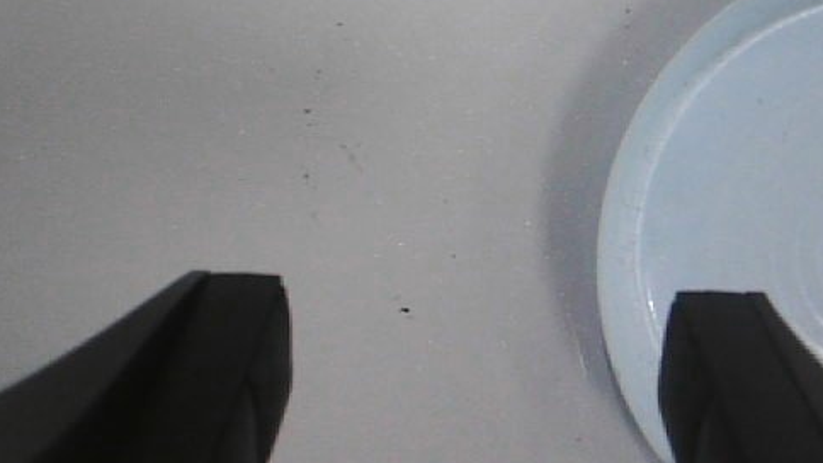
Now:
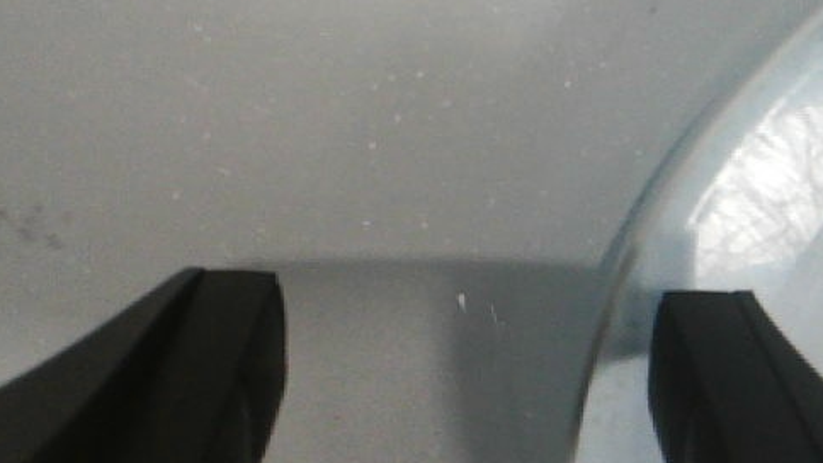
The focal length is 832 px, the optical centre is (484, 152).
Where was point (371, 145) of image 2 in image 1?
[507, 117]
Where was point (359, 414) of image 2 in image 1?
[500, 260]
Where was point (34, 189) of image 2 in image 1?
[358, 138]
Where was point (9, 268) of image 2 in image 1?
[343, 175]
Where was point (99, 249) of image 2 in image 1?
[383, 167]
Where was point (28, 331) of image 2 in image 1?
[348, 207]
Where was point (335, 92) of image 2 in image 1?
[491, 92]
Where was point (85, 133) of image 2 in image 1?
[382, 112]
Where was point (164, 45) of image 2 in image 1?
[418, 72]
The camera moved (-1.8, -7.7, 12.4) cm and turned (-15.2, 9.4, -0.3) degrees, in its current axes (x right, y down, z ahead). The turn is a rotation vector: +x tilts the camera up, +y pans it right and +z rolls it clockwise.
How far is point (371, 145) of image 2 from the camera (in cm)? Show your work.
Match in image 1: (507, 117)
Lens distortion: small
Without the rotation = (507, 117) rotated by (15.2, -9.4, 0.3) degrees = (368, -114)
Shift in y = -114 - 145 = -259 px
Pixels from centre = -114 - 152 = -266 px
Depth = (focal length * move down - pixels from centre * move ahead) / shift = (832 * (-7.7) - (-266) * 12.4) / (-259) = (-6406.4 - (-3298.4)) / (-259) = -3108 / (-259) = 12.0 cm
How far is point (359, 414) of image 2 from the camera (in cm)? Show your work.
Match in image 1: (500, 260)
Lens distortion: small
Without the rotation = (500, 260) rotated by (15.2, -9.4, 0.3) degrees = (362, 37)
Shift in y = 37 - 414 = -377 px
Pixels from centre = 37 - 152 = -115 px
Depth = (focal length * move down - pixels from centre * move ahead) / shift = (832 * (-7.7) - (-115) * 12.4) / (-377) = (-6406.4 - (-1426)) / (-377) = -4980.4 / (-377) = 13.2 cm
